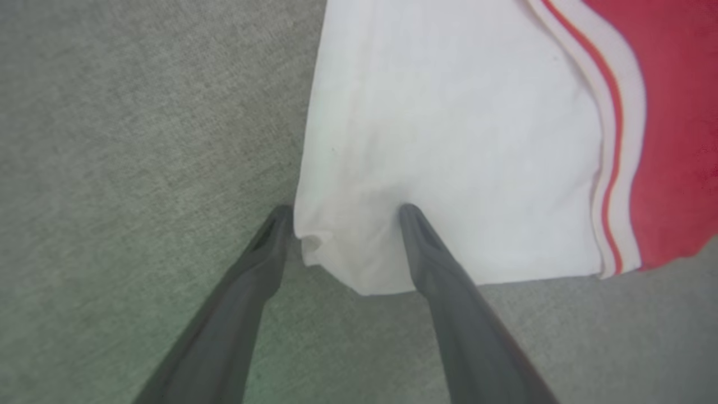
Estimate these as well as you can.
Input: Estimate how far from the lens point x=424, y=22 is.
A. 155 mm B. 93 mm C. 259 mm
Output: B
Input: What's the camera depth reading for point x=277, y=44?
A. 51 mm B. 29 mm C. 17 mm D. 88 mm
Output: D
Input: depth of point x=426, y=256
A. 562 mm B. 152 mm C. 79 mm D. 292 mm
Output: C
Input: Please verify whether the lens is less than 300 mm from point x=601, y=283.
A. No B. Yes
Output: B
